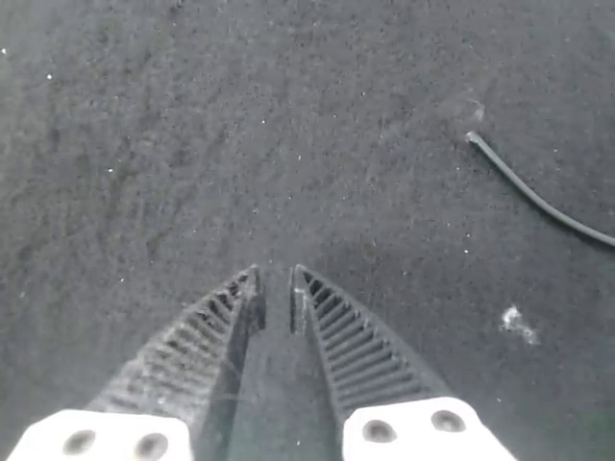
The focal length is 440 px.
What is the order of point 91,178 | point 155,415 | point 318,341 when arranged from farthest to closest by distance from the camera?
point 91,178
point 318,341
point 155,415

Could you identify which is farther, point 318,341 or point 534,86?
point 534,86

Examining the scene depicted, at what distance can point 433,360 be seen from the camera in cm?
14.3

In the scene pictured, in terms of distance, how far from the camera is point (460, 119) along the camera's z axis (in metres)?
0.154

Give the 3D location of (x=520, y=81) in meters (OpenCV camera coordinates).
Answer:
(0.077, -0.050, 0.155)

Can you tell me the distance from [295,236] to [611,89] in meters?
0.122

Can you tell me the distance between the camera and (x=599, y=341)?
5.51 inches

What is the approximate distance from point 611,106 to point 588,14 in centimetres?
3.5

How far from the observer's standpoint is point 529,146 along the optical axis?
151 millimetres

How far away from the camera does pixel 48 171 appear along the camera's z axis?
0.533 feet

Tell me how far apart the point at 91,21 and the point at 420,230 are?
0.488ft

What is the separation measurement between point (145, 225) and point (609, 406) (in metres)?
0.165

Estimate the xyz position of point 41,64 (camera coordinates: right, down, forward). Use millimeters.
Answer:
(-101, -61, 169)

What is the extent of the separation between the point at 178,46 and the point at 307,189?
0.075 metres

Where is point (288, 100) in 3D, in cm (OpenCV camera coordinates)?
(-0.5, -4.5, 16.0)

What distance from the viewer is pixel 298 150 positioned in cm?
15.7

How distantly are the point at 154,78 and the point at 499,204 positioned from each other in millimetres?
133

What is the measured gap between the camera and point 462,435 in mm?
74

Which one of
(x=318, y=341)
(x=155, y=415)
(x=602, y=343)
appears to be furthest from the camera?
(x=602, y=343)

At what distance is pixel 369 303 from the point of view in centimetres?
14.7

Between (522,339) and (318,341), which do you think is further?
(522,339)

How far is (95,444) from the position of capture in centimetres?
7.1
